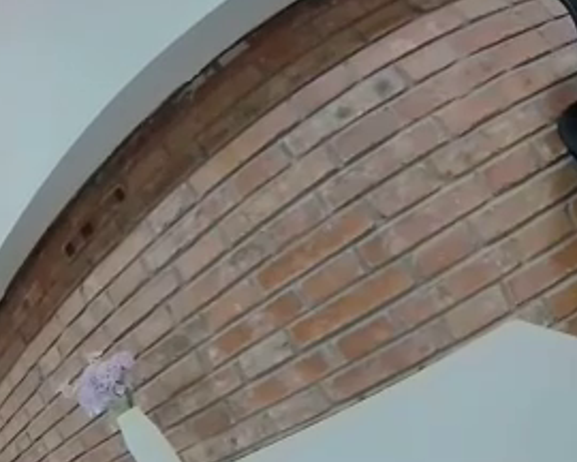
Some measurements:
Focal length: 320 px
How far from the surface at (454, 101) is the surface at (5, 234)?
37.5 inches
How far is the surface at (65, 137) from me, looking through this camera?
23.2 inches
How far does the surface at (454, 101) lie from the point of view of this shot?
23.4 inches
